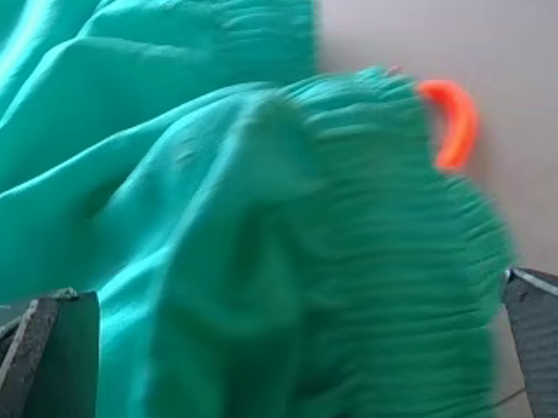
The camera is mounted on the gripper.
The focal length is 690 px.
Along the camera's viewing axis, the spot at pixel (35, 2) is 19.6cm out.
Between the spot at pixel (364, 99) and the spot at pixel (541, 191), the object deeper in the scene is the spot at pixel (541, 191).
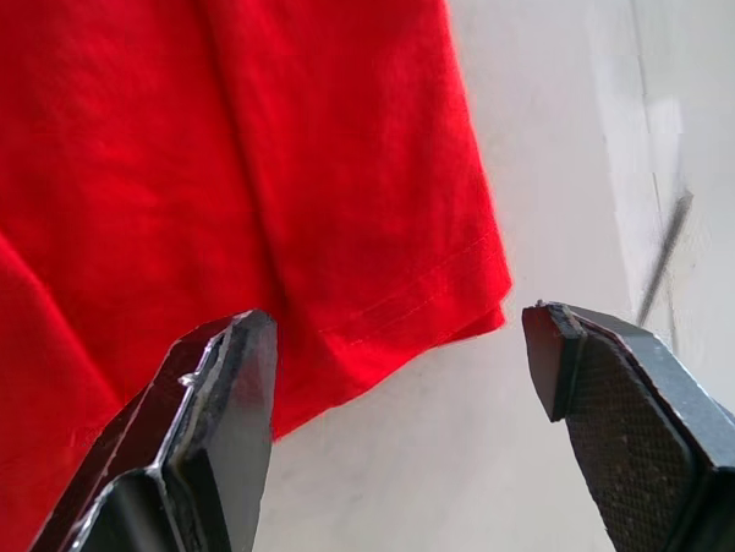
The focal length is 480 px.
Along the camera's viewing axis, the spot at pixel (418, 6) is 10.9cm out.
Between the spot at pixel (377, 437) and the spot at pixel (354, 145), the object deeper in the scene is the spot at pixel (377, 437).
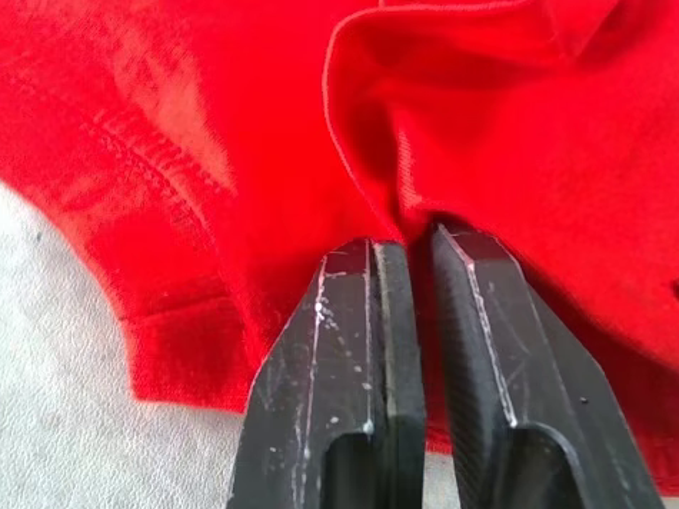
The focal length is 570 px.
Along the camera's viewing axis, the spot at pixel (548, 372) is 6.1cm out.
Between the spot at pixel (529, 358) and the spot at pixel (219, 216), the object deeper in the scene is the spot at pixel (219, 216).
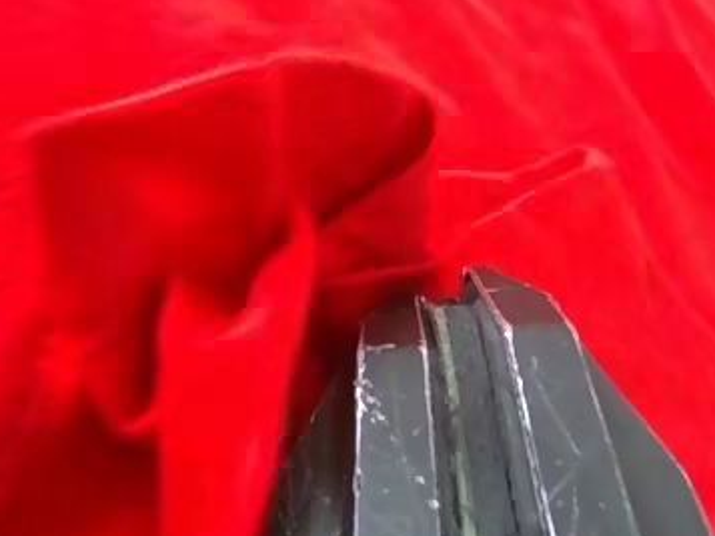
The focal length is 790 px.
Along the camera's viewing axis, the spot at pixel (443, 459) is 6.2cm out.
Between the spot at pixel (495, 437) and the spot at pixel (491, 29), the object deeper in the scene is the spot at pixel (491, 29).
